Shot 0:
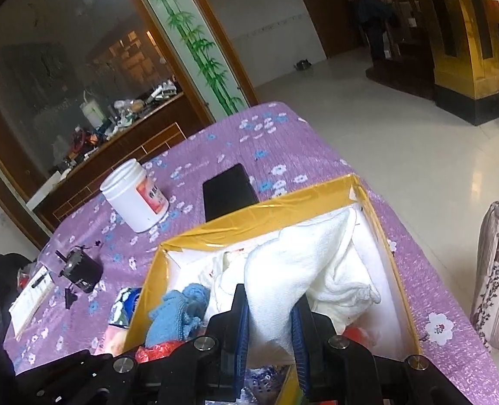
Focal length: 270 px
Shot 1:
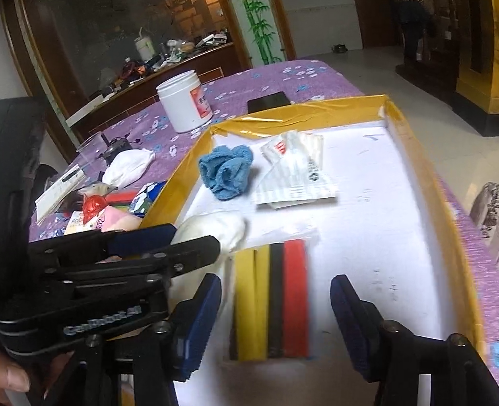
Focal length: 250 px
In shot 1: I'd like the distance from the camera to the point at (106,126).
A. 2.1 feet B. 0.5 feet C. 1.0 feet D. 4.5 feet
D
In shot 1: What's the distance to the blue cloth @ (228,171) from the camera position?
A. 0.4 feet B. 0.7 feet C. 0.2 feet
B
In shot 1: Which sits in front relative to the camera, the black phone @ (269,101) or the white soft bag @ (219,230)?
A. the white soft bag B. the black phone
A
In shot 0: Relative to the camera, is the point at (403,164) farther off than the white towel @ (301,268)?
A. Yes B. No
A
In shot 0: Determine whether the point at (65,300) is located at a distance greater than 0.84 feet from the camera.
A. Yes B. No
A
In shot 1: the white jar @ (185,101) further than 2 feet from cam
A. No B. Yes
A
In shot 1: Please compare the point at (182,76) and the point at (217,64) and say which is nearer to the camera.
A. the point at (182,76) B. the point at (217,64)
A
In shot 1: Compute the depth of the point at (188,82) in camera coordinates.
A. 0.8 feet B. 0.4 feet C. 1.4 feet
C
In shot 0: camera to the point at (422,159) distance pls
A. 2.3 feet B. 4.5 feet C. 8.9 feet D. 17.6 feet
B
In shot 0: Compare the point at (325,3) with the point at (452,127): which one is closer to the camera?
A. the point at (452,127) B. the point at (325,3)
A
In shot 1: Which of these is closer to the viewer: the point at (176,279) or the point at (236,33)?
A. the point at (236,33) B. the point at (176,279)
B
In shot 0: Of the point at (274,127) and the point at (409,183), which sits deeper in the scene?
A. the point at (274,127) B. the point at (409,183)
B
